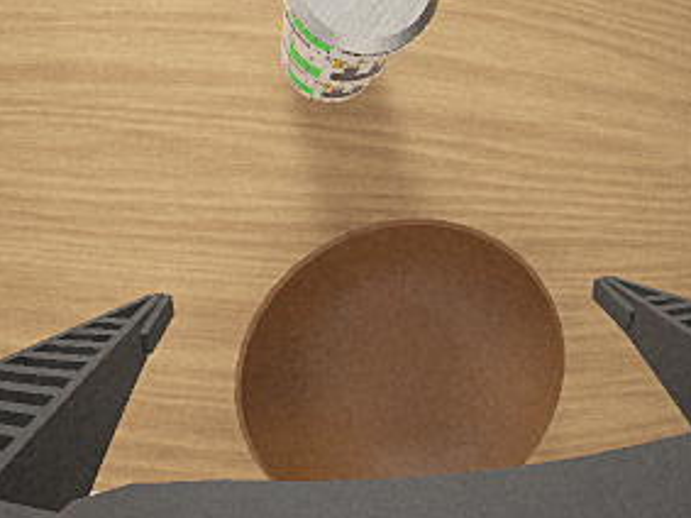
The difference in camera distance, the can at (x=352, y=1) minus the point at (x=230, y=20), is -120 millimetres.
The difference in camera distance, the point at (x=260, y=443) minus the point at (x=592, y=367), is -66 millimetres.
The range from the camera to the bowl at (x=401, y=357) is 315 millimetres.
